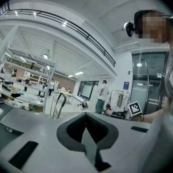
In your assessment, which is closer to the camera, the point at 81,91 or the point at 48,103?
the point at 48,103

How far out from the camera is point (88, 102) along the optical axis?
14.773ft

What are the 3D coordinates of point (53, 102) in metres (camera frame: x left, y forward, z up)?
(2.189, 2.905, -1.060)

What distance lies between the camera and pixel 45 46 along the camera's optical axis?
5.776 ft

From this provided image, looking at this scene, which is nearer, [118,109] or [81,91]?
[118,109]

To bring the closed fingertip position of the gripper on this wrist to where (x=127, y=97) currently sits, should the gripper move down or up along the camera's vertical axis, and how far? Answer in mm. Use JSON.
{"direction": "down", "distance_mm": 515}

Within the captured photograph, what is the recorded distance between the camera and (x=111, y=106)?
2669mm

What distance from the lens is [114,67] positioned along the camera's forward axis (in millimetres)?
3336

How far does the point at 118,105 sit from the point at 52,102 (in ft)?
12.48

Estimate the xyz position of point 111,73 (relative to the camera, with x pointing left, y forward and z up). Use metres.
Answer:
(-1.422, 2.727, 0.746)

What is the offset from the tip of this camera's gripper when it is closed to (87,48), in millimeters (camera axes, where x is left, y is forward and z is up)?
(-37, 1562, 1492)

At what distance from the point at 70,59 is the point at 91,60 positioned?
142.5 cm

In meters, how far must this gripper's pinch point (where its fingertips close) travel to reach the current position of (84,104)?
3.91

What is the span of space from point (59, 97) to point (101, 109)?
198.7 centimetres

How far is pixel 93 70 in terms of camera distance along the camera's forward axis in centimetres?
349.1

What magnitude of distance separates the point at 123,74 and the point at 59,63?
183.51 inches

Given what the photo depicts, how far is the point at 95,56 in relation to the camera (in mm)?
1929

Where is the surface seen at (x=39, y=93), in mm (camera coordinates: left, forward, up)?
(3296, 2768, -503)

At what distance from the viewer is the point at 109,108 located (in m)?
2.62

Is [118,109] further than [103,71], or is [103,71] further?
[103,71]

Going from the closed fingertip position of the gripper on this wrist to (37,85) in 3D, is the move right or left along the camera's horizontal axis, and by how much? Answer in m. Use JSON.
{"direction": "left", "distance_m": 1.599}

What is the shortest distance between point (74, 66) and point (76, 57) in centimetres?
112.0

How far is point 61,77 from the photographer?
5542 millimetres

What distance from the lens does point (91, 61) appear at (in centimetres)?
241.4

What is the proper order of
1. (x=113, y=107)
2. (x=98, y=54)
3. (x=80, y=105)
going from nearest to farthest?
(x=98, y=54), (x=113, y=107), (x=80, y=105)

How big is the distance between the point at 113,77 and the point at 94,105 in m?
2.27

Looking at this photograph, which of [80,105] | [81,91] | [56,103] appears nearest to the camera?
[56,103]
